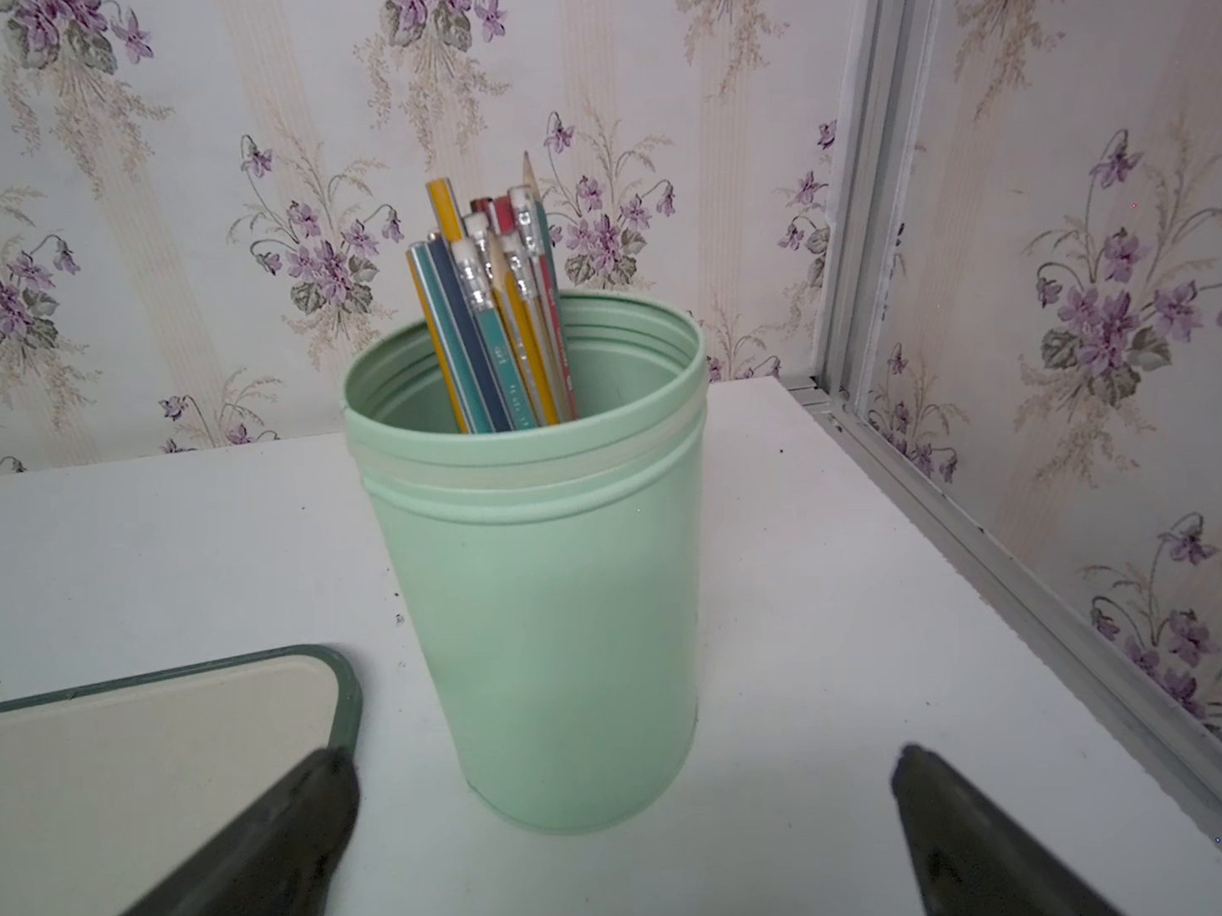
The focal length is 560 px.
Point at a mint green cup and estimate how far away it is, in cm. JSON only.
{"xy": [542, 530], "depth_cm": 13.9}
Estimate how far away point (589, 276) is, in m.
0.476
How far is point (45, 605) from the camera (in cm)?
31.3
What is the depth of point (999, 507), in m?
0.395
